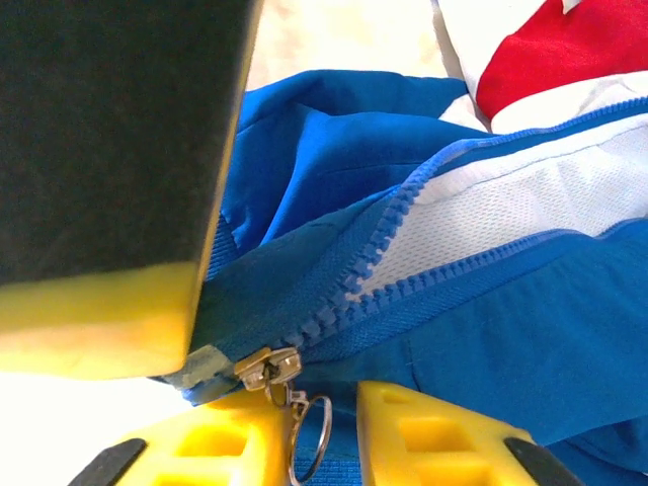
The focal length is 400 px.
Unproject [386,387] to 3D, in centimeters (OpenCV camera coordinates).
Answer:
(1.3, 2.9, 8.3)

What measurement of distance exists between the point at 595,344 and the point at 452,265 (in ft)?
0.21

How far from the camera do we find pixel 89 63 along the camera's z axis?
0.03 meters

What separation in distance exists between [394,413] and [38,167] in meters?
0.07

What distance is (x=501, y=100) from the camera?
23.6 cm

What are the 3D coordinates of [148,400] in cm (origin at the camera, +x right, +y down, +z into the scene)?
(-6.9, 6.0, 15.4)

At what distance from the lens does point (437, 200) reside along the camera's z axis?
0.11 meters

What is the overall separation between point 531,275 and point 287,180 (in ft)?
0.32

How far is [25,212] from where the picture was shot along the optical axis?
0.03 meters

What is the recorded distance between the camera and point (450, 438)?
0.229 ft

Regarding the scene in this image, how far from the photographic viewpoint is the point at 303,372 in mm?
85

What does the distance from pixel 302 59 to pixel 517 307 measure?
7.55 inches

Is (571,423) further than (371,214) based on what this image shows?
Yes

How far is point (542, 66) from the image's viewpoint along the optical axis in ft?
0.80

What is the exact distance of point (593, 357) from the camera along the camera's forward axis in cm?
12.7

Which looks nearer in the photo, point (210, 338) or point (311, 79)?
point (210, 338)

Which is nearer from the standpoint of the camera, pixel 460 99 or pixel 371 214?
pixel 371 214

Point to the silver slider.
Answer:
[268, 367]
